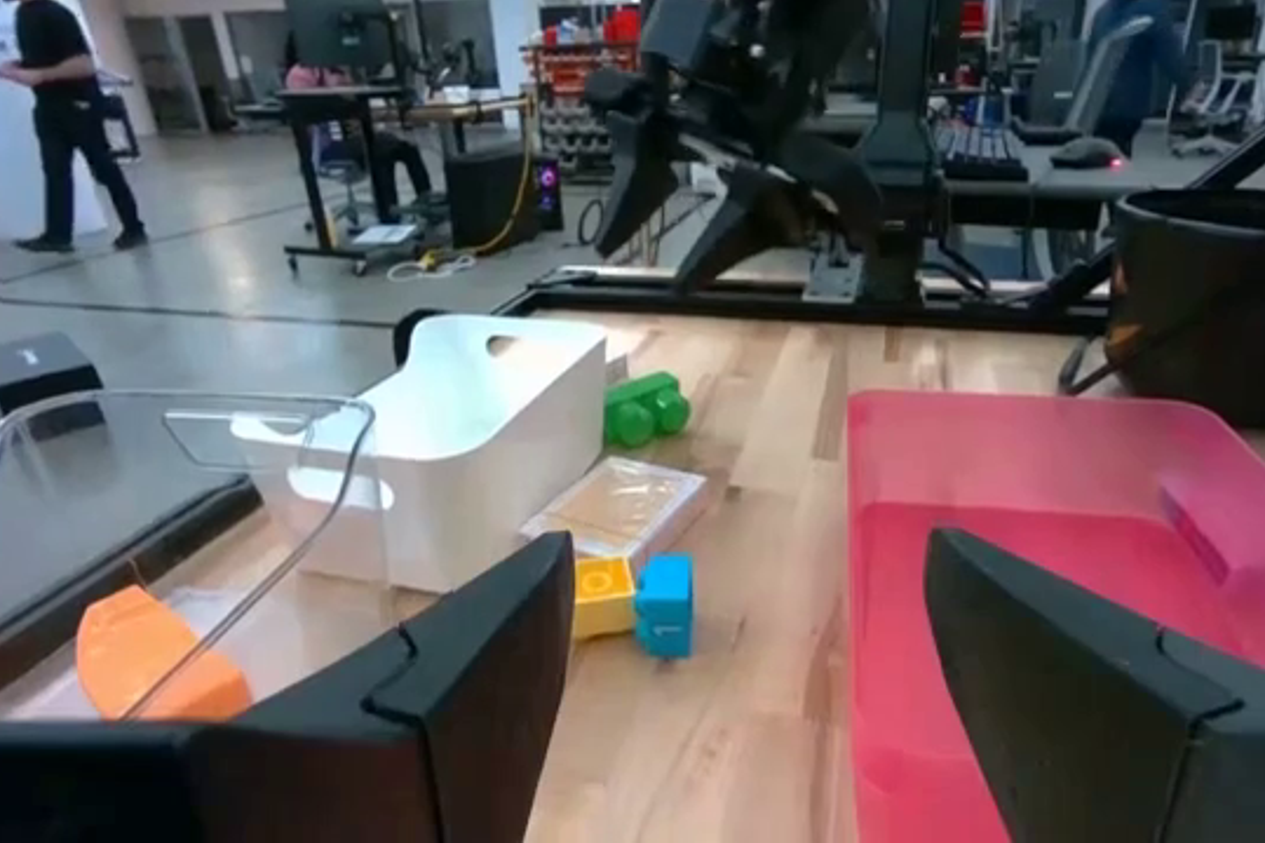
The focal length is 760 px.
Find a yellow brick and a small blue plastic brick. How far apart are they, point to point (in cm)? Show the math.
Yellow brick: at (601, 574), depth ≈ 35.2 cm
Small blue plastic brick: at (665, 583), depth ≈ 33.0 cm
Difference across the image ≈ 3.0 cm
Depth difference = 35.2 − 33.0 = 2.2 cm
Total distance = √(difference across the image² + depth difference²) = √(3.0² + 2.2²) = 3.7 cm
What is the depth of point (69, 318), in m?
3.481
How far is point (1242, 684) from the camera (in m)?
0.063
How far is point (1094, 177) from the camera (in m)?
1.092
